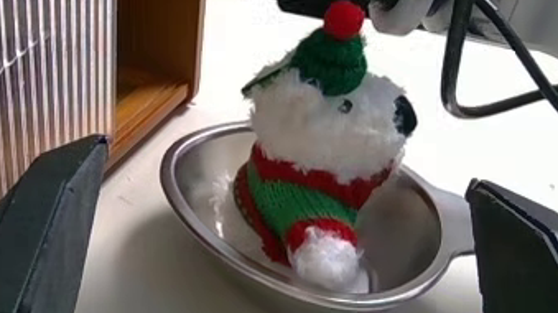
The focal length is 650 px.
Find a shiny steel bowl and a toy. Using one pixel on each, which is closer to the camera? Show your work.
Shiny steel bowl: at (413, 224), depth: about 30.5 cm
Toy: at (334, 122), depth: about 25.0 cm
Depths: 25.0 < 30.5
Closer to the camera: toy
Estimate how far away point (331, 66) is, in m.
0.236
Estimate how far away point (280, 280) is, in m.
0.251
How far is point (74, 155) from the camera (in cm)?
9.5
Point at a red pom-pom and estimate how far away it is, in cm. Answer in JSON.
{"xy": [344, 18], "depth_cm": 22.2}
